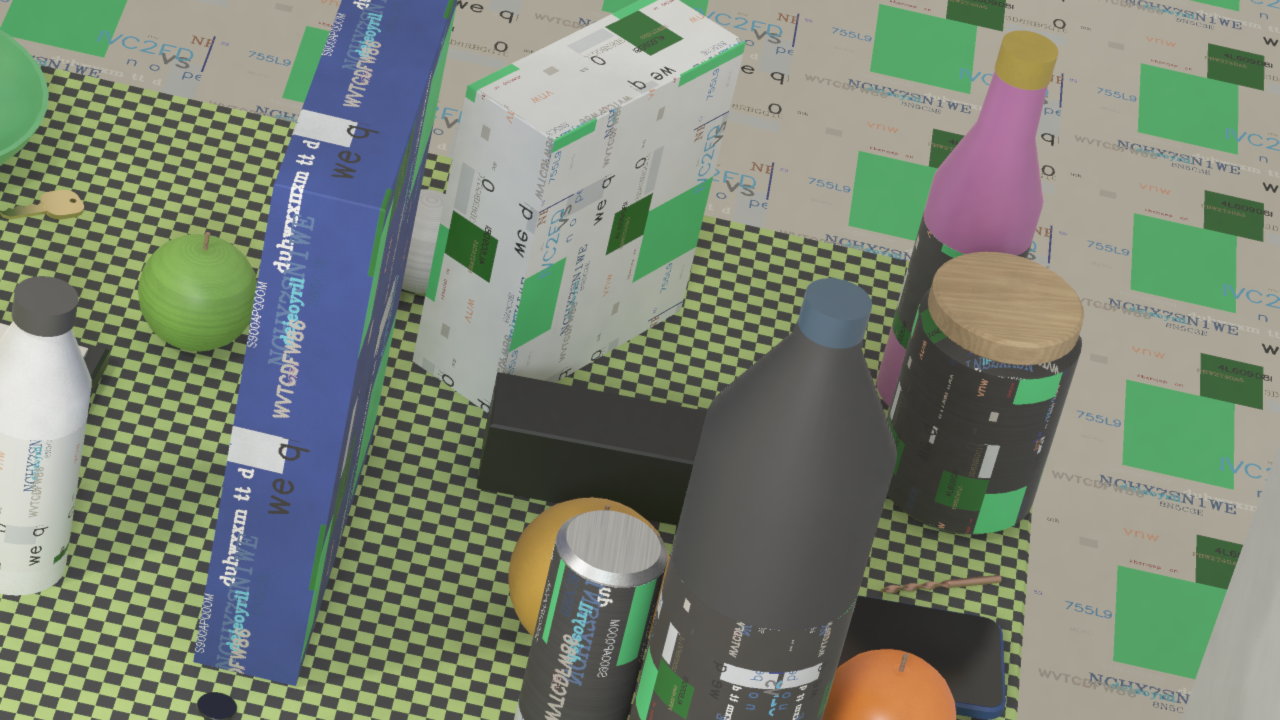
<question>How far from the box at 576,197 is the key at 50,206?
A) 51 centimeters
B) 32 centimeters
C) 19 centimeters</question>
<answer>B)</answer>
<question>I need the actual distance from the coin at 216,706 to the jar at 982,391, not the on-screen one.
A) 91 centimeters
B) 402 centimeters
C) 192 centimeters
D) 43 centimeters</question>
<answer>D)</answer>
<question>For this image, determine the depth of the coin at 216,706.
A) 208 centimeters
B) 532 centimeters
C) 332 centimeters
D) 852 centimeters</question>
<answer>A)</answer>
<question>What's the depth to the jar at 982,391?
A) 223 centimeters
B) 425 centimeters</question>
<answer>A)</answer>
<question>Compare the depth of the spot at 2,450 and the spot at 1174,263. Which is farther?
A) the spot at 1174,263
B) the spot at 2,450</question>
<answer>A)</answer>
